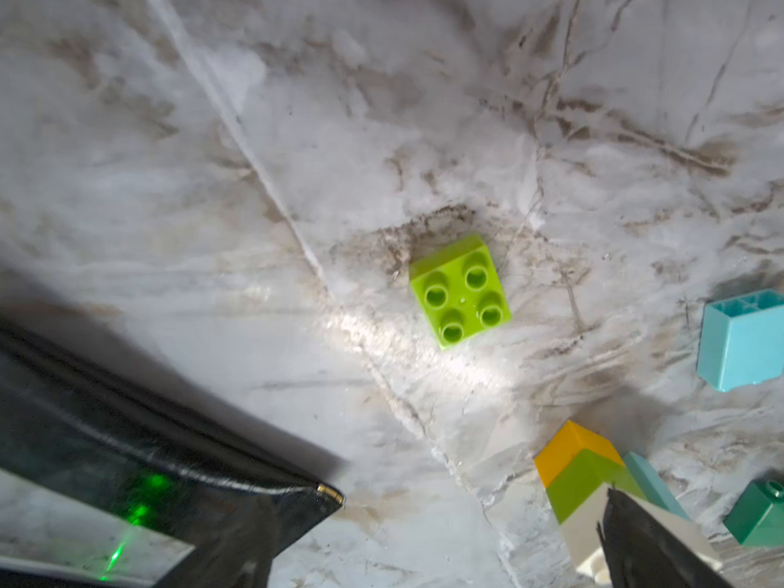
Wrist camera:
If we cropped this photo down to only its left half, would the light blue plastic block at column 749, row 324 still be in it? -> No.
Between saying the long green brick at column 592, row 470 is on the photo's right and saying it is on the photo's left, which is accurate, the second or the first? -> The first.
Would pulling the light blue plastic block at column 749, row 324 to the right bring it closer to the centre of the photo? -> No.
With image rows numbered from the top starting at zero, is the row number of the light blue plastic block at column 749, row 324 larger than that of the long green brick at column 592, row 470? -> No.
